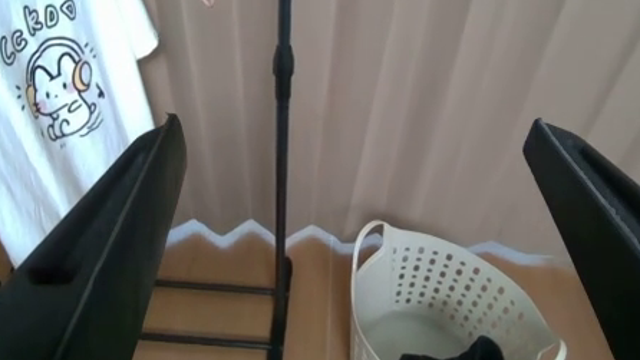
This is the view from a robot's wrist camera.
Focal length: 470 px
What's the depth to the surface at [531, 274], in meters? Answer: I'd say 1.472 meters.
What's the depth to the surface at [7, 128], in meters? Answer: I'd say 0.726 meters.
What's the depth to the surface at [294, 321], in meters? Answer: I'd say 1.288 meters.
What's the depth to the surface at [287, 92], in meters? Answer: I'd say 0.747 meters.
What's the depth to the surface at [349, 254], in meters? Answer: I'd say 1.481 meters.
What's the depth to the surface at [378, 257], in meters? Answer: I'd say 1.124 meters.
